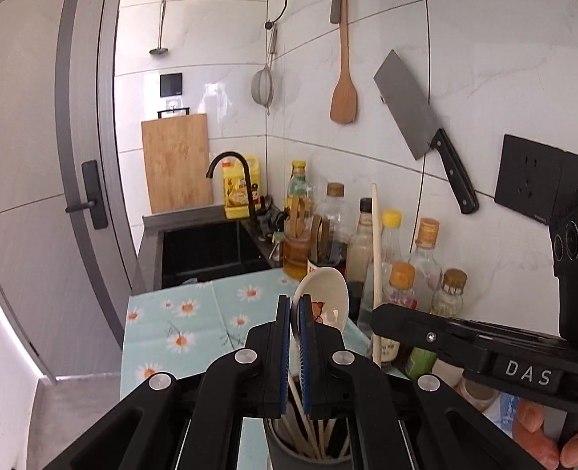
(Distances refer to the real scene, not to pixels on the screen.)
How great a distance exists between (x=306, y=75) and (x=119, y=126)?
2.319 ft

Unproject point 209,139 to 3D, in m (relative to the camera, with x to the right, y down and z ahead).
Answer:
(-0.309, -0.372, 0.994)

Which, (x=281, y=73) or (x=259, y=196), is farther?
(x=259, y=196)

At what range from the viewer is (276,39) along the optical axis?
2.680 ft

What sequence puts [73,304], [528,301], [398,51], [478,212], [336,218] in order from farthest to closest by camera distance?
[73,304] > [336,218] > [398,51] > [478,212] > [528,301]

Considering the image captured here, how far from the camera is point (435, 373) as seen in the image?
321 millimetres

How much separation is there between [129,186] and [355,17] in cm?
95.4

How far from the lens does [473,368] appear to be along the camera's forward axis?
0.270 ft

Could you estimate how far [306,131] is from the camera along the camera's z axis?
0.75m

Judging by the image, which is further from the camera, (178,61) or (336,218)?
(178,61)

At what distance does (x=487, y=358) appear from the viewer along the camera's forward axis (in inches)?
3.04

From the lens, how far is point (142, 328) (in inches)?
19.80

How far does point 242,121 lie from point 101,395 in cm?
161.9

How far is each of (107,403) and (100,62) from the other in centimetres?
163.9

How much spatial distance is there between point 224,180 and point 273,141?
0.24 meters

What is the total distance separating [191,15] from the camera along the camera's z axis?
0.75m

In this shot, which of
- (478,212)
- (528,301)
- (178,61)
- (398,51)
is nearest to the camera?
(528,301)

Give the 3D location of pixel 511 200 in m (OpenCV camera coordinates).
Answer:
(0.271, -0.042, 0.252)

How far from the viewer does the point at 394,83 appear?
1.266 ft

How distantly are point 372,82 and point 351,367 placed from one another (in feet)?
1.72

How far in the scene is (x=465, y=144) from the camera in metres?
0.31

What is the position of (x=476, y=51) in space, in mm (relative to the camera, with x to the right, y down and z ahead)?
(247, -246, 240)

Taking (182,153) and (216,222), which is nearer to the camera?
(182,153)
